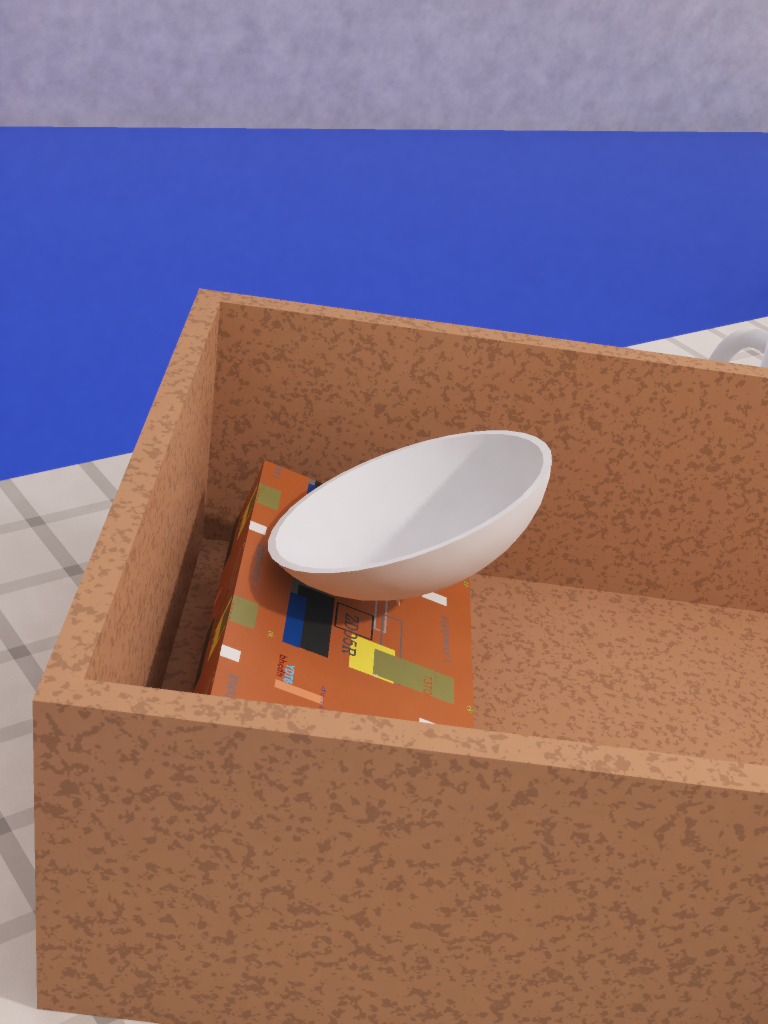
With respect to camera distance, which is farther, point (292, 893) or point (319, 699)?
point (319, 699)

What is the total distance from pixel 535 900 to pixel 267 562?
0.178m

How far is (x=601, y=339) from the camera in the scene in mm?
2725

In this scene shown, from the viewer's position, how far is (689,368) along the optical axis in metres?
0.539

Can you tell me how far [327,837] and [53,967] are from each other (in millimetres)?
97

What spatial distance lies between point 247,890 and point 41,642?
203mm

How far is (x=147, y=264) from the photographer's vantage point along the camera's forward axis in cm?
273.7

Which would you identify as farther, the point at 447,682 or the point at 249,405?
the point at 249,405

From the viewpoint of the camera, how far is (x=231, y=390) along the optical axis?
0.553 m

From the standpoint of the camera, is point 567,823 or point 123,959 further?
point 123,959

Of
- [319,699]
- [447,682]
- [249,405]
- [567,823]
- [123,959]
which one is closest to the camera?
[567,823]

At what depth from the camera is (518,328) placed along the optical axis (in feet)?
8.909

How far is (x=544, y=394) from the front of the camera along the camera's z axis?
1.798ft

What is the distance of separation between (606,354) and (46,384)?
1843 mm

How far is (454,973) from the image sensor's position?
368mm

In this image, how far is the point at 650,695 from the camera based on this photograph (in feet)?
1.775

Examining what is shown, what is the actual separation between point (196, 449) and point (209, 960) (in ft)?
0.698

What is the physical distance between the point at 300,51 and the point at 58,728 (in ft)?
11.478

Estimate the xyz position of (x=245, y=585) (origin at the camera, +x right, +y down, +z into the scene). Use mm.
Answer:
(-49, 26, 465)

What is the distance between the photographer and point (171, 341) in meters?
2.449

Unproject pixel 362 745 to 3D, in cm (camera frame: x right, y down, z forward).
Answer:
(-0.5, 5.8, 32.3)

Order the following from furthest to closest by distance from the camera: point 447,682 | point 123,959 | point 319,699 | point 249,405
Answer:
point 249,405
point 447,682
point 319,699
point 123,959

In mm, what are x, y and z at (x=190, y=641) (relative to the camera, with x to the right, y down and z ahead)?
(-79, 53, 531)
